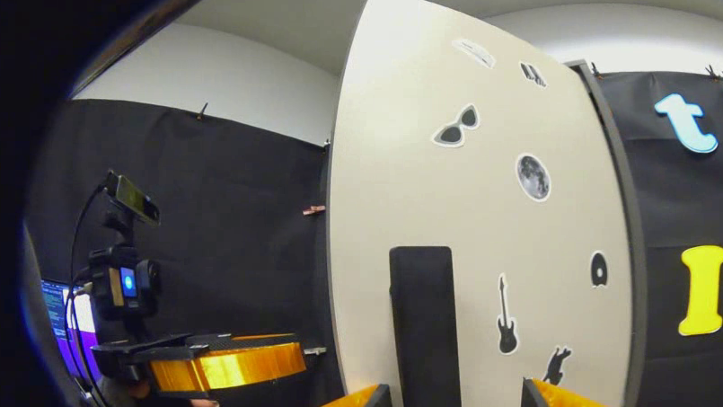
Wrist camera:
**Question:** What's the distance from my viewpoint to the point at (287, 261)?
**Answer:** Roughly 0.975 m from the viewpoint.

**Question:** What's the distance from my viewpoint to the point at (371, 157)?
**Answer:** Roughly 0.162 m from the viewpoint.

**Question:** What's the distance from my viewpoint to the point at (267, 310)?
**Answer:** Roughly 0.838 m from the viewpoint.

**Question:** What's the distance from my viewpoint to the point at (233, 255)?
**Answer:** Roughly 0.889 m from the viewpoint.

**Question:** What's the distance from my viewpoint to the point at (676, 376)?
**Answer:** Roughly 0.254 m from the viewpoint.

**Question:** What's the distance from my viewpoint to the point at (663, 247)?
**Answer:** Roughly 0.409 m from the viewpoint.

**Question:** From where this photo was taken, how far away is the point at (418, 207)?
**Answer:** The camera is 0.160 m from the point at (418, 207).

